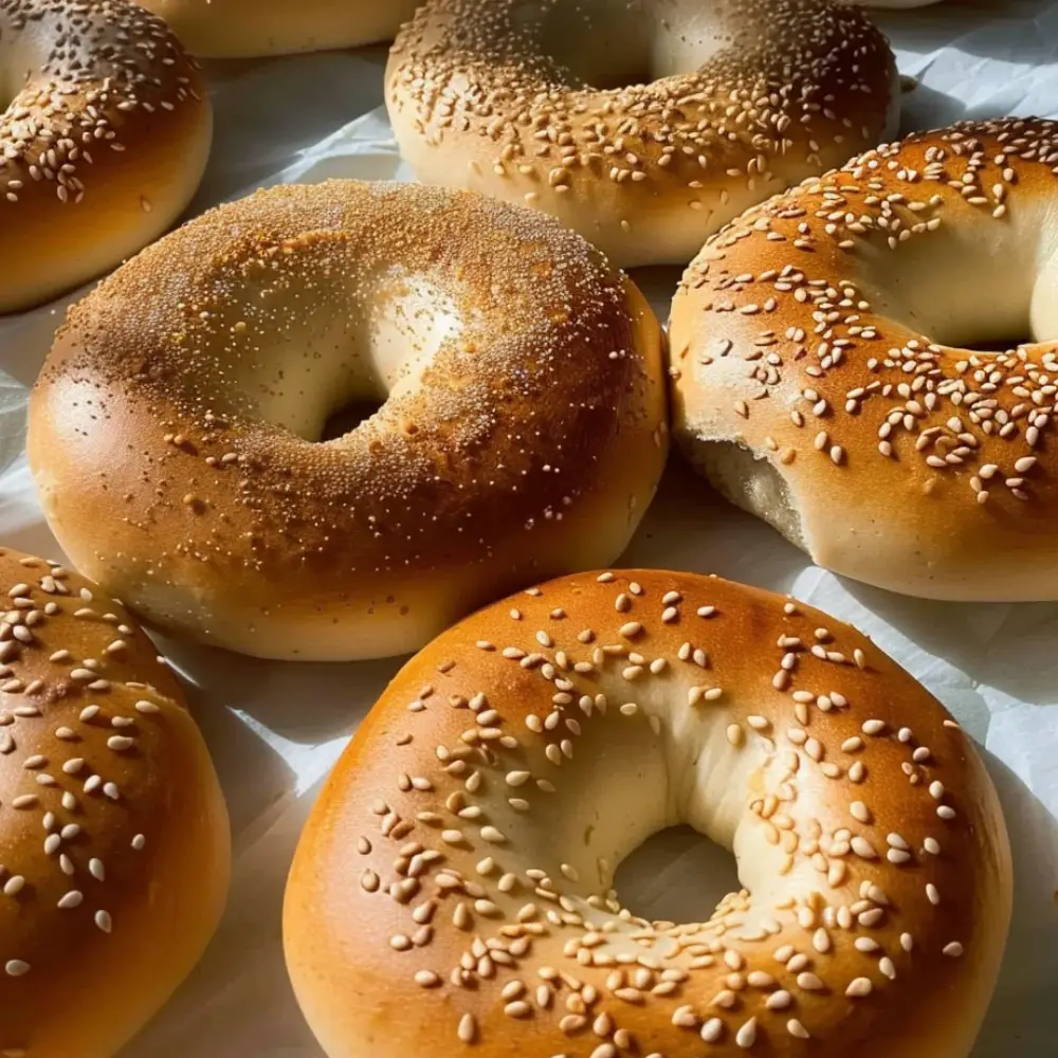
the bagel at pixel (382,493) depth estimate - 0.29 m
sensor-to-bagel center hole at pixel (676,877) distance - 0.27 m
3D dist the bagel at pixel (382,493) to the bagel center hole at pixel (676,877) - 0.07 m
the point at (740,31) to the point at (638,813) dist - 0.17 m
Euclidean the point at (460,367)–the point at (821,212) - 0.07 m
